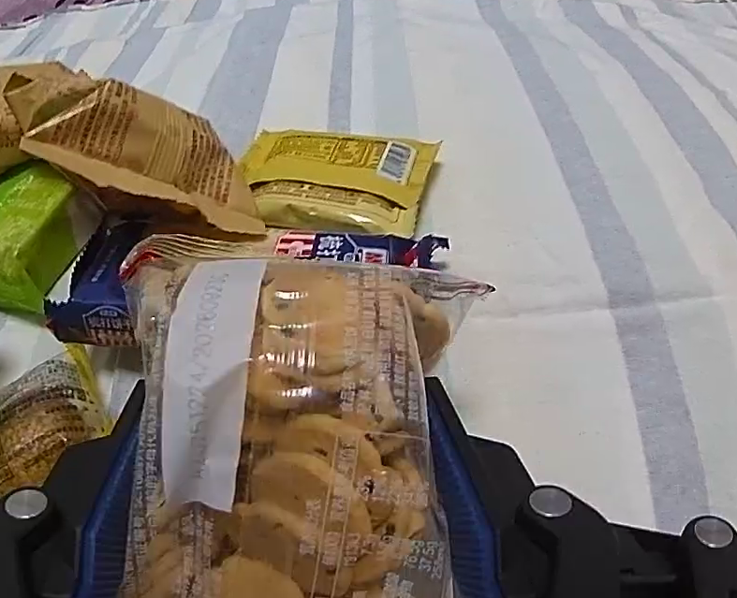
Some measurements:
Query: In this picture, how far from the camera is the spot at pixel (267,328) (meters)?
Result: 0.109 m
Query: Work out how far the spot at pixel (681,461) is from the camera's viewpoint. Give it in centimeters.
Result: 14.5 cm
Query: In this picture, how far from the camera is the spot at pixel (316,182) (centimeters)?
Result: 20.5 cm
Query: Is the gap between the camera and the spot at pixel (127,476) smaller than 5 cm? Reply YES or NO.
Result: NO
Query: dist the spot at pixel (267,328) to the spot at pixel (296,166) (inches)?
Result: 4.6 in
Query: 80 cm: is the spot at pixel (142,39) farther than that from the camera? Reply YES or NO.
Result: NO
